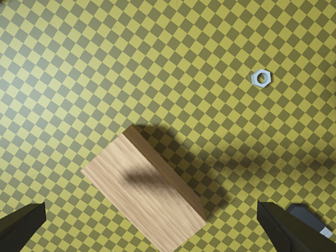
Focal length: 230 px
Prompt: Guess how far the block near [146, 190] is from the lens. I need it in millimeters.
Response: The depth is 163 mm.

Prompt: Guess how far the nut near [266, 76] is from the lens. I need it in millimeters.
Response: The depth is 188 mm.

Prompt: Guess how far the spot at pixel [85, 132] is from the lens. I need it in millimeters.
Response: The depth is 198 mm.

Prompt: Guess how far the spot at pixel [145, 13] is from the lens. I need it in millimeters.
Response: The depth is 184 mm.

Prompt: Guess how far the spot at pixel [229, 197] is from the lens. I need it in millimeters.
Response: The depth is 208 mm.

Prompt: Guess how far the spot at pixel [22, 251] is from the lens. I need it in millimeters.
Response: The depth is 215 mm.

